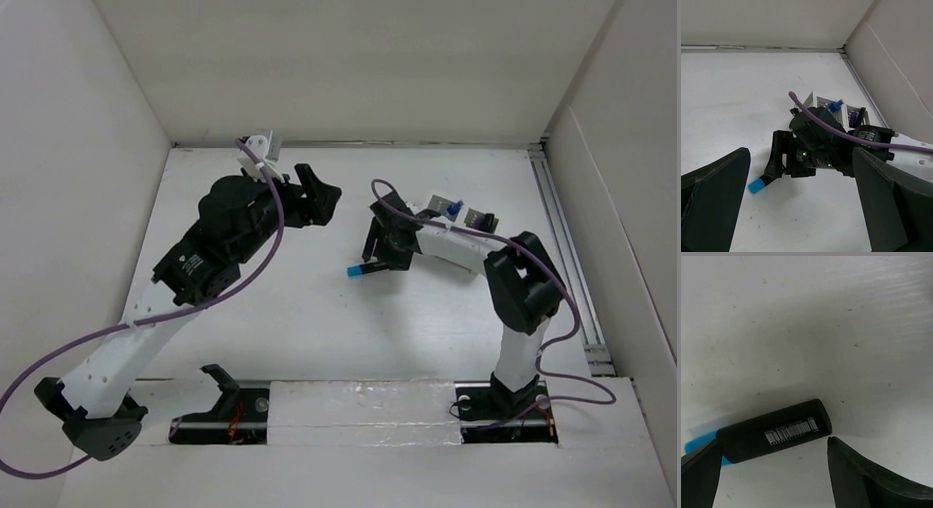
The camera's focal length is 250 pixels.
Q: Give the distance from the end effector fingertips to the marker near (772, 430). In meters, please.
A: 0.009 metres
